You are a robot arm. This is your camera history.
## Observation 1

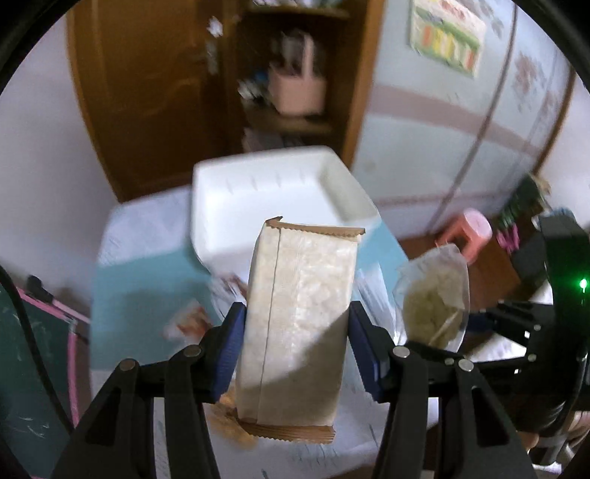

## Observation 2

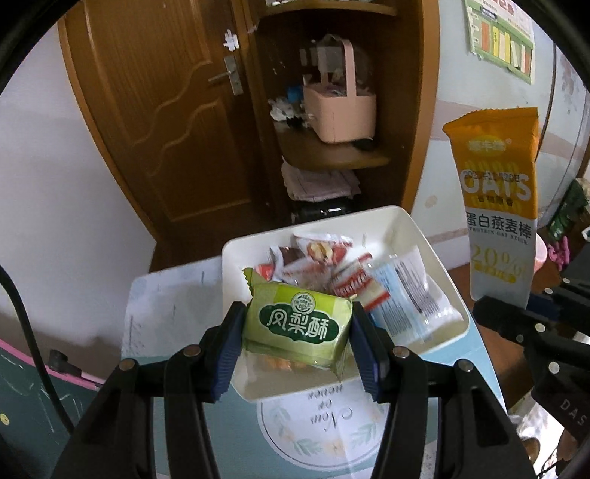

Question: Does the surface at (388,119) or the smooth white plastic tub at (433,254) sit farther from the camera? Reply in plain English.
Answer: The surface at (388,119) is the farther one.

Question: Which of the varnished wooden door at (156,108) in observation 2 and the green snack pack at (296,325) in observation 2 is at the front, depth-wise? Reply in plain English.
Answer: the green snack pack

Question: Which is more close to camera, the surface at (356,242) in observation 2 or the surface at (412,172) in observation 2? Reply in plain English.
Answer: It looks like the surface at (356,242) in observation 2 is nearer.

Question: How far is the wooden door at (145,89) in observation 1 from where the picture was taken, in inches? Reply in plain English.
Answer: The depth is 32.0 inches.

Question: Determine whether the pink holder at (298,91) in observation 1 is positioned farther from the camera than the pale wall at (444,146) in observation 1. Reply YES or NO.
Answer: NO.

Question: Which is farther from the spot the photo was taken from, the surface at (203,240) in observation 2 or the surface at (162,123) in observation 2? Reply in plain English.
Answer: The surface at (203,240) in observation 2 is farther.

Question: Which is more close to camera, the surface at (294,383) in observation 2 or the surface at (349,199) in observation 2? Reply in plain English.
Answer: the surface at (294,383) in observation 2

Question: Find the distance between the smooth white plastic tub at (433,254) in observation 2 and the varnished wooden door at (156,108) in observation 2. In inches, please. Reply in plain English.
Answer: Around 46.4 inches, point to point.

